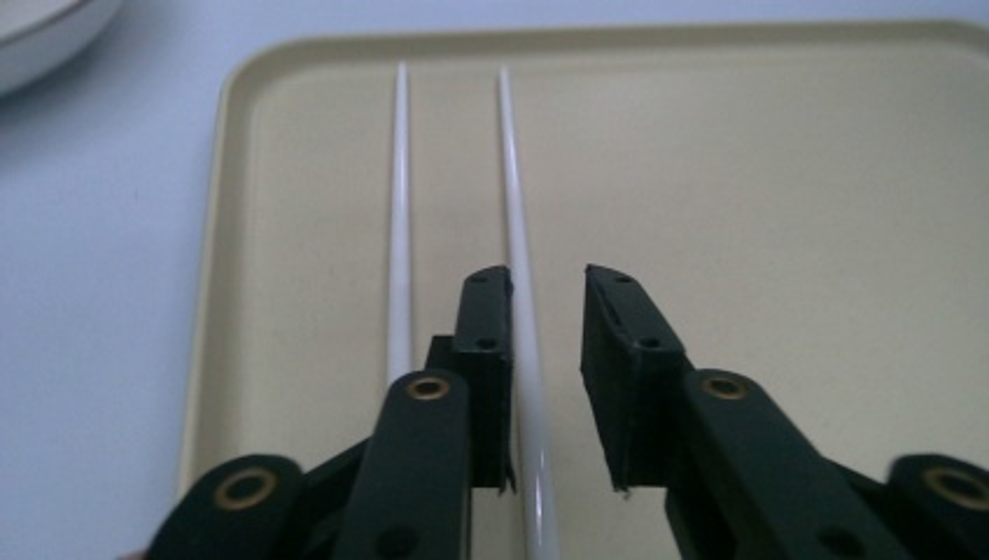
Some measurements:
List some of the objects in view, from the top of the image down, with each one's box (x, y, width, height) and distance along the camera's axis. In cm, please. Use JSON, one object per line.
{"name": "beige tray", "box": [182, 23, 807, 537], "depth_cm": 18.5}
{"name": "white chopstick", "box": [387, 63, 26, 322], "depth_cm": 14.2}
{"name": "white chopstick", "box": [499, 68, 61, 492], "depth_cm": 12.0}

